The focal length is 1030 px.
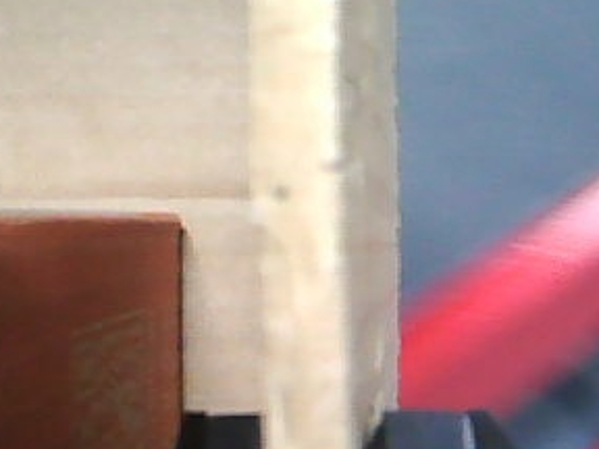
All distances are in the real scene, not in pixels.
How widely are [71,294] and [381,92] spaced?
49 mm

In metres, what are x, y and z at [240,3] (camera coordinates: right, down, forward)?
(-0.016, -0.059, 0.273)

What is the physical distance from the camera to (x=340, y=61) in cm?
8.6

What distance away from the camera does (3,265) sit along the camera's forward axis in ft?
0.367

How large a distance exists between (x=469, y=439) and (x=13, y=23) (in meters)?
0.213

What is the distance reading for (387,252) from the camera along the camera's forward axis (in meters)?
0.136

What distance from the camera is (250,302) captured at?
0.256m

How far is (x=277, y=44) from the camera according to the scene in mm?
84

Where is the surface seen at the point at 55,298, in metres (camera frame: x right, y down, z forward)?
(-0.030, 0.009, 0.130)

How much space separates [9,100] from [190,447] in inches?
7.68

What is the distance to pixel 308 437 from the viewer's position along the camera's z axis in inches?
3.32

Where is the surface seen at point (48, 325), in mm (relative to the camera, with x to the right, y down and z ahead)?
(-31, 12, 128)

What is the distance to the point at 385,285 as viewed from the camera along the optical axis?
0.127 m

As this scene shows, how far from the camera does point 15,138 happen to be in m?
0.276

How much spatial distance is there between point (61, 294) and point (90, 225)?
0.021m

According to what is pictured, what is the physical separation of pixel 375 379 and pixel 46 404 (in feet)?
0.136

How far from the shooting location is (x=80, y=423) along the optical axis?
0.138 m

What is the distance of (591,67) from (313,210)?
2.058ft
